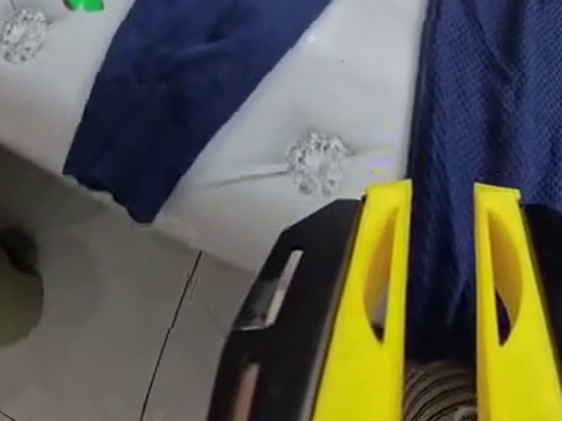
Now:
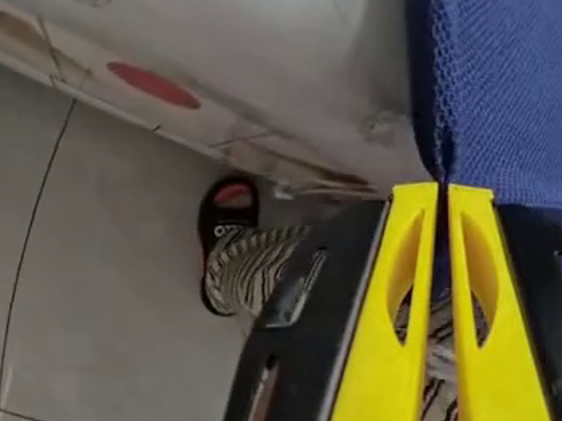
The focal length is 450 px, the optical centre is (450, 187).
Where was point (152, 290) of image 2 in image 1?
hidden
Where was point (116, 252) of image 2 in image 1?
hidden
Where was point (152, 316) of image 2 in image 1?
hidden
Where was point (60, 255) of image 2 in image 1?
[201, 351]
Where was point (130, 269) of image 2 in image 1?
hidden
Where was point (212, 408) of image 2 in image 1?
out of view
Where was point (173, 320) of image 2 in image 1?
hidden
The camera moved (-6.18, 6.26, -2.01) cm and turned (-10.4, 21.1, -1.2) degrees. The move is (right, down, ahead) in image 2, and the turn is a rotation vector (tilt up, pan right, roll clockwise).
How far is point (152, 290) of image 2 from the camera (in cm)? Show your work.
In image 1: hidden, so can't triangulate
Estimated depth ≈ 69.9 cm
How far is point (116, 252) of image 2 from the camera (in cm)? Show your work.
In image 1: hidden, so can't triangulate
Estimated depth ≈ 65.9 cm
